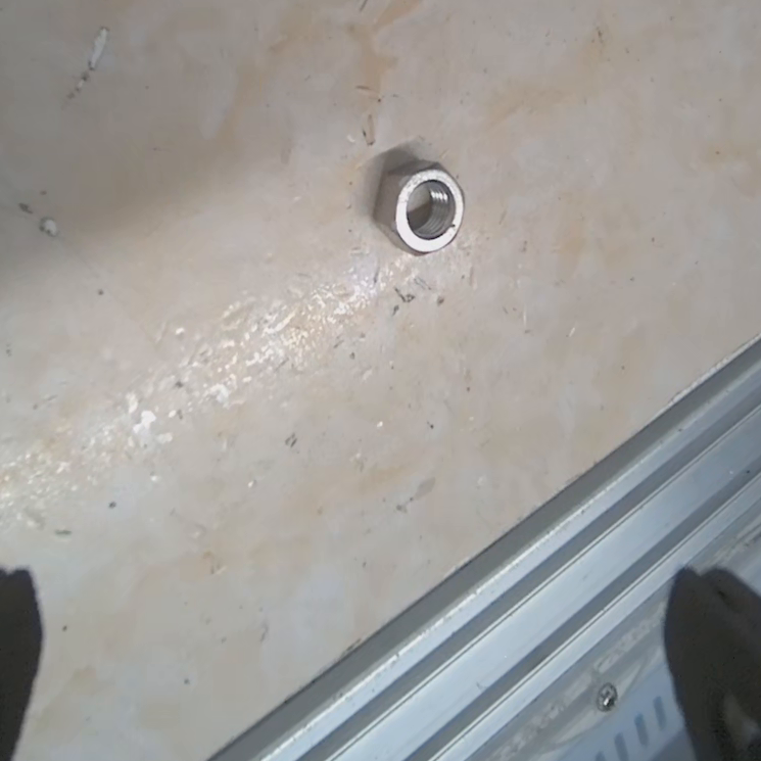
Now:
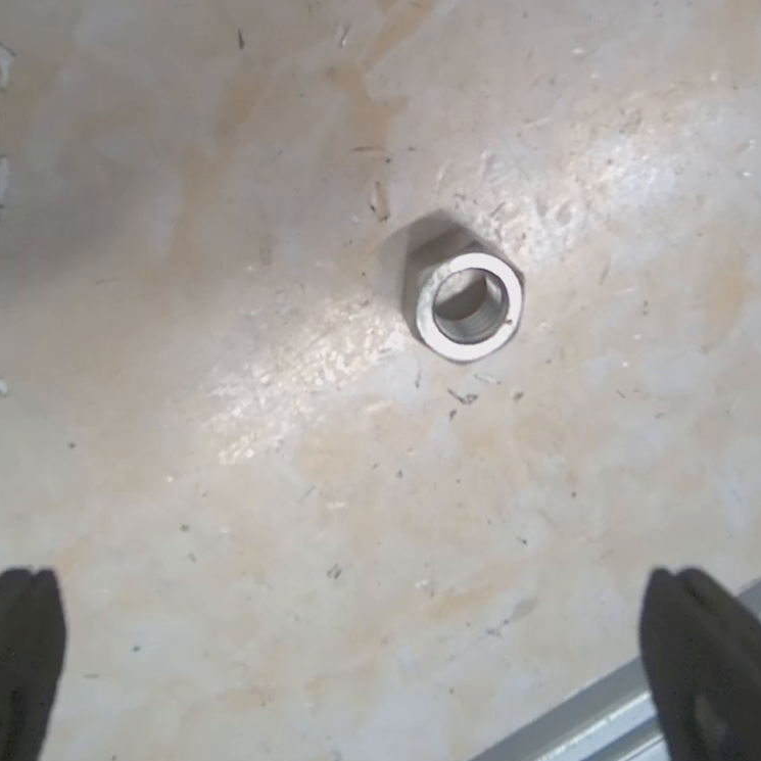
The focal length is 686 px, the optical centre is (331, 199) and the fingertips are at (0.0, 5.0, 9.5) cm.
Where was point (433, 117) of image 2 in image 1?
[411, 77]
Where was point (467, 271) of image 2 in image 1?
[431, 182]
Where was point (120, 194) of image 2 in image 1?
[187, 81]
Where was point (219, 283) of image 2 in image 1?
[247, 169]
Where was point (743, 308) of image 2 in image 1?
[580, 257]
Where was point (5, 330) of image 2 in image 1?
[67, 176]
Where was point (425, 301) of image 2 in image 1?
[402, 200]
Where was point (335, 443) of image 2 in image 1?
[309, 322]
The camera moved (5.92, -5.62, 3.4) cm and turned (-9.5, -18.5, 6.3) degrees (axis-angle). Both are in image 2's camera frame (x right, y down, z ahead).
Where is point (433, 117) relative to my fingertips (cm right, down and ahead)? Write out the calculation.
In image 1: (411, 77)
Lens distortion: small
Without the rotation = (411, 77) rotated by (9.5, 18.5, -6.3) degrees = (640, -87)
Parallax in x = 640 - 433 = 207 px
Pixels from centre = 640 - 331 = 309 px
Depth = (focal length * move right - pixels from centre * move ahead) / parallax = (686 * 5.92 - 309 * 3.4) / 207 = (4061.12 - 1050.6) / 207 = 3010.52 / 207 = 14.5 cm
Right of the camera = (x - centre x) * depth / focal length = (433 - 331) * 14.5 / 686 = 2.2 cm
Down from the camera = (y - centre y) * depth / focal length = (117 - 199) * 14.5 / 686 = -1.7 cm
Offset = (right, down, depth) - fingertips = (2.2, -1.7, 14.5) - (0.0, 5.0, 9.5) = (2.2, -6.7, 5.0) cm
Between the fingers? no
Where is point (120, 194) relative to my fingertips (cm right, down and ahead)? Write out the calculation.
In image 1: (187, 81)
Lens distortion: small
Without the rotation = (187, 81) rotated by (9.5, 18.5, -6.3) degrees = (391, -33)
Parallax in x = 391 - 120 = 271 px
Pixels from centre = 391 - 331 = 60 px
Depth = (focal length * move right - pixels from centre * move ahead) / parallax = (686 * 5.92 - 60 * 3.4) / 271 = (4061.12 - 204) / 271 = 3857.12 / 271 = 14.2 cm
Right of the camera = (x - centre x) * depth / focal length = (120 - 331) * 14.2 / 686 = -4.4 cm
Down from the camera = (y - centre y) * depth / focal length = (194 - 199) * 14.2 / 686 = -0.1 cm
Offset = (right, down, depth) - fingertips = (-4.4, -0.1, 14.2) - (0.0, 5.0, 9.5) = (-4.4, -5.1, 4.7) cm
Between the fingers? no
